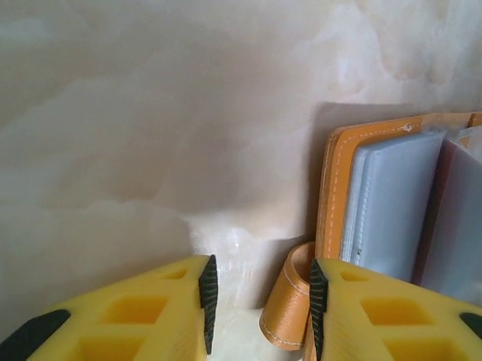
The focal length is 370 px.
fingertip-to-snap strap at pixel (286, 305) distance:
25 mm
